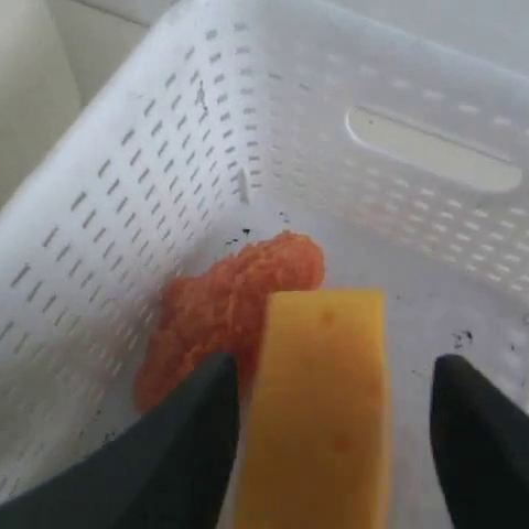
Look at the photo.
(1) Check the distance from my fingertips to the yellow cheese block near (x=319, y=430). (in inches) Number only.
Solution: 0.4
